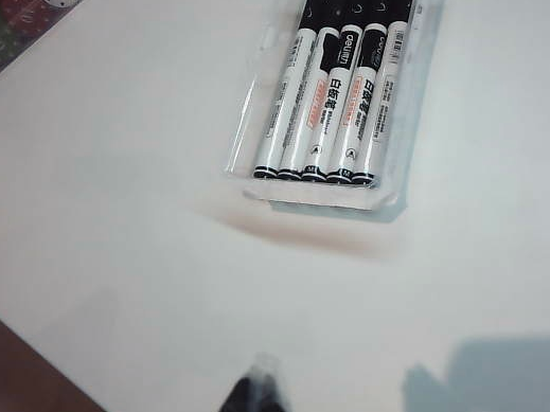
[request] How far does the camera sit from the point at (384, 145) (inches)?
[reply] ~10.3 inches
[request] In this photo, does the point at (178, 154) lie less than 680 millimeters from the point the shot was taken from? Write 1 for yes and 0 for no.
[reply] 1
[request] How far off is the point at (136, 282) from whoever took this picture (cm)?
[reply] ~31.7 centimeters
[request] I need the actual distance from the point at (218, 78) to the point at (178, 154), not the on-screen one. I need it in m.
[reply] ~0.065 meters
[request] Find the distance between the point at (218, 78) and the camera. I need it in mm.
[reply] ~362 millimeters
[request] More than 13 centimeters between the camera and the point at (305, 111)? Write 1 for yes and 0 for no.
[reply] 1
